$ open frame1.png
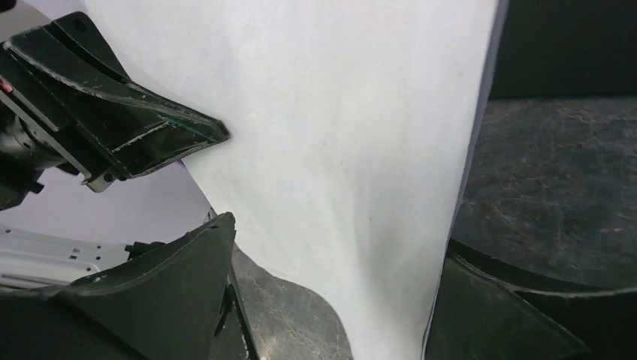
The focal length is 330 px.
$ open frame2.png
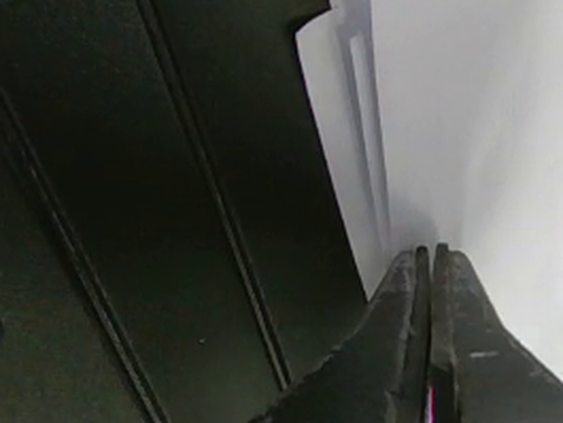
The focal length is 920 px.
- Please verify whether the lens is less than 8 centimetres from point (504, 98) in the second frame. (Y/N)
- N
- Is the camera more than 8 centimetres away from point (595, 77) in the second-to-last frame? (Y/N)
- Y
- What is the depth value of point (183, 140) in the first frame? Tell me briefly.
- I'd say 20.8 centimetres.
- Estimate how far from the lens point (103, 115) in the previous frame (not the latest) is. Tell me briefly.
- That's 20.8 centimetres.
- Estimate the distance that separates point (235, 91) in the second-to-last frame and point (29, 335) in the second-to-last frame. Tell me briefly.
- Estimated: 15.5 centimetres.
